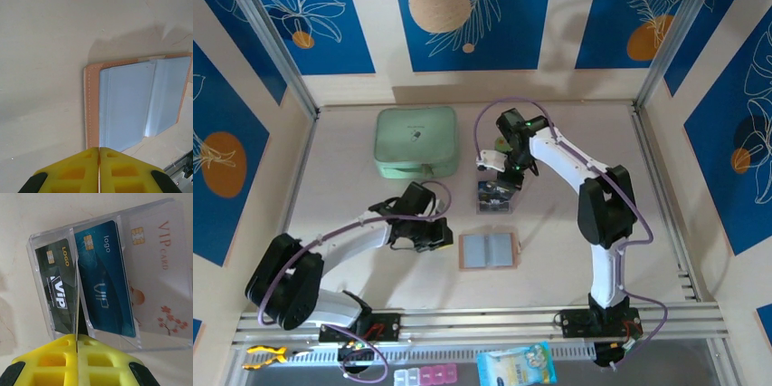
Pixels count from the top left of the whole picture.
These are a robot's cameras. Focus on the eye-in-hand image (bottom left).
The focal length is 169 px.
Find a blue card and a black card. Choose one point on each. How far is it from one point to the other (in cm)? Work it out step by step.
Blue card: at (103, 287), depth ≈ 13.2 cm
Black card: at (56, 287), depth ≈ 15.1 cm
Gap in the image plane ≈ 3.9 cm
Depth gap = 15.1 - 13.2 = 1.9 cm
Total distance = √(gap in the image plane² + depth gap²) = √(3.9² + 1.9²) = 4.3 cm
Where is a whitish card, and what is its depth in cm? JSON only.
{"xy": [161, 275], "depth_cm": 11.5}
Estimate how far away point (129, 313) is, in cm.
12.2
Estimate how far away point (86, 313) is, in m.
0.136
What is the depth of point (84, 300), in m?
0.136
